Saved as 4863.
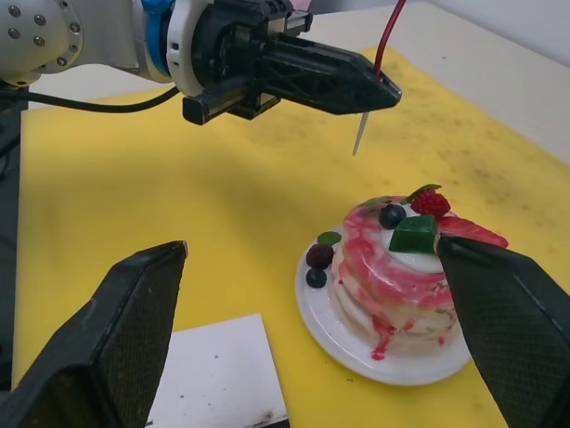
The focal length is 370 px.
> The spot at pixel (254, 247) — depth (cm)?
about 27.5 centimetres
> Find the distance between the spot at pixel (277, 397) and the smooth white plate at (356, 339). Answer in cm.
about 5.6 centimetres
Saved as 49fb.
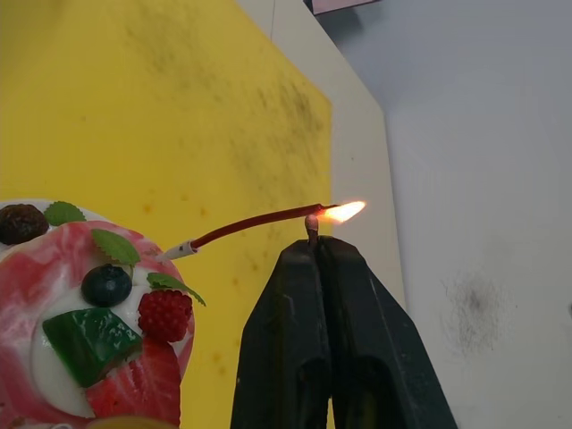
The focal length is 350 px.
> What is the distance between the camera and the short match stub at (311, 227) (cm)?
about 11.0 centimetres
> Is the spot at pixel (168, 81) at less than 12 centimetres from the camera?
nope
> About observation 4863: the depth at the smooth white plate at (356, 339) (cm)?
about 21.2 centimetres
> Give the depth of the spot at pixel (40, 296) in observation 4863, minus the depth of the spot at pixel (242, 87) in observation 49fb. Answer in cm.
-11.3 centimetres
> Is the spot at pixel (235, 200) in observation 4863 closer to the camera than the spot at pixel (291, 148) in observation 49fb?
yep
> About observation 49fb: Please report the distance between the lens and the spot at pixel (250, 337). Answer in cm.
about 6.4 centimetres
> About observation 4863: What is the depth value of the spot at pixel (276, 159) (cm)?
about 35.1 centimetres
